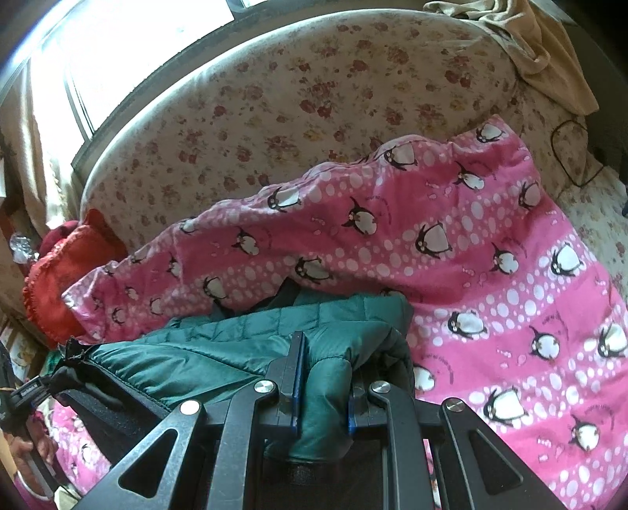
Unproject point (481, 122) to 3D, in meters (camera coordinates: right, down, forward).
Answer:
(0.287, -0.270, 0.281)

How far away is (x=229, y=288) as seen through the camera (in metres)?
0.413

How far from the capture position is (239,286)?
1.338ft

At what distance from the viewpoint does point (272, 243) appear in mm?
372

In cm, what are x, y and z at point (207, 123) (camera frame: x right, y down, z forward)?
(-20.2, -28.7, 34.9)

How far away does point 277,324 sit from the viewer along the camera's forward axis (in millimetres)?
289

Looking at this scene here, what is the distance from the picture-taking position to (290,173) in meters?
0.358

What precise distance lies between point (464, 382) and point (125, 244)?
77.9 cm

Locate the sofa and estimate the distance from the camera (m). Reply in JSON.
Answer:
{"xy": [298, 98], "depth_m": 0.314}

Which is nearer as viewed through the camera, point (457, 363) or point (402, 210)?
point (457, 363)

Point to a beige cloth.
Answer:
[549,51]

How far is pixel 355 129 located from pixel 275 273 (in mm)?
267

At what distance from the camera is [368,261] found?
348 millimetres

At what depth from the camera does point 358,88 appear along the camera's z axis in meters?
0.295

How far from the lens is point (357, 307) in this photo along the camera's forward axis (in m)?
0.276

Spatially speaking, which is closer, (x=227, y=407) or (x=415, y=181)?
(x=227, y=407)

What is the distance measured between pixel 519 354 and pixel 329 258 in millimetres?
302

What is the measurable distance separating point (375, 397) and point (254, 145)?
40.0 cm

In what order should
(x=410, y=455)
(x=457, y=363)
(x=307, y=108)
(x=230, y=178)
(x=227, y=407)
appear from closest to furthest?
(x=410, y=455) < (x=227, y=407) < (x=457, y=363) < (x=307, y=108) < (x=230, y=178)
